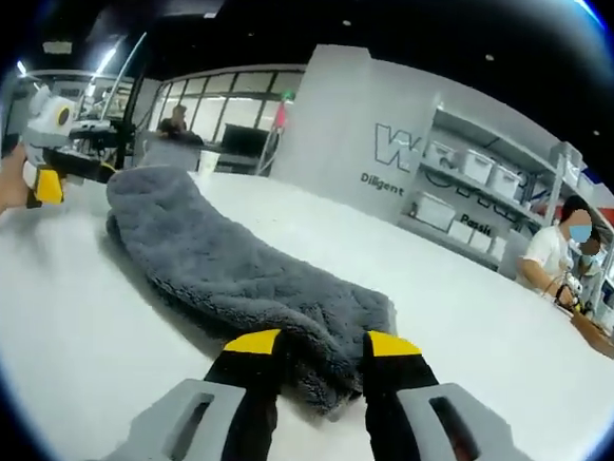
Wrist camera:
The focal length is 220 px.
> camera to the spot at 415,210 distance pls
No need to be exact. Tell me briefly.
Roughly 2.0 metres from the viewpoint.
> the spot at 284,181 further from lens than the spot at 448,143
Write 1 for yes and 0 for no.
1
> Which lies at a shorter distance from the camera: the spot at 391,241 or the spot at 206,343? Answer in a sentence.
The spot at 206,343 is the nearer one.
